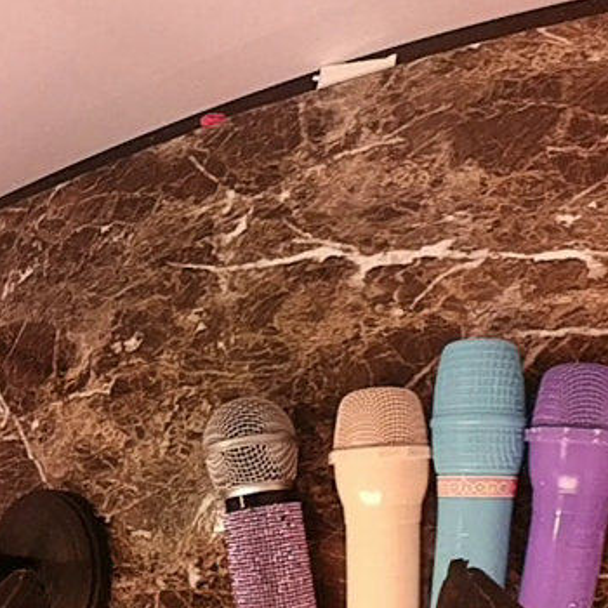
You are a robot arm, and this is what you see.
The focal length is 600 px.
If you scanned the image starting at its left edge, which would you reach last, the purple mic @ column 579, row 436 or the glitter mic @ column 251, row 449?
the purple mic

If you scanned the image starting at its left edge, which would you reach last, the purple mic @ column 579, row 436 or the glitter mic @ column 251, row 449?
the purple mic

